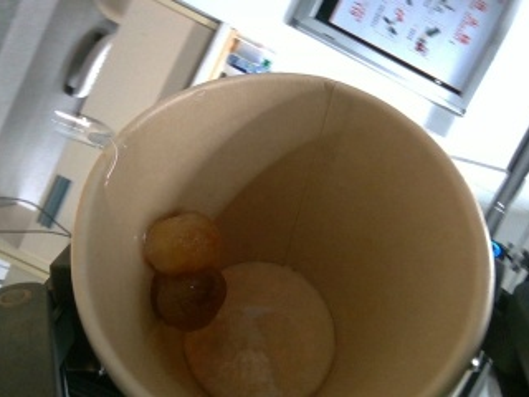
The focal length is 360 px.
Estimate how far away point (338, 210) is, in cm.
12.1
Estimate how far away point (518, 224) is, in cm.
173.1
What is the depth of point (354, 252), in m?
0.120
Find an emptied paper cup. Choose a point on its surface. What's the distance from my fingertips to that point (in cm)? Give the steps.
Where the fingertips would meet: pixel (255, 219), depth ~ 11.2 cm
Emptied paper cup: pixel (331, 191), depth ~ 11.9 cm
Ahead = object depth - fingertip depth = 11.9 - 11.2 = 0.7 cm
Right of the fingertips ~ 2.6 cm
Down from the fingertips ~ -0.9 cm
Straight-line distance = sqrt(ahead**2 + right**2 + down**2) = sqrt(0.7**2 + 2.6**2 + (-0.9)**2) = 2.8 cm
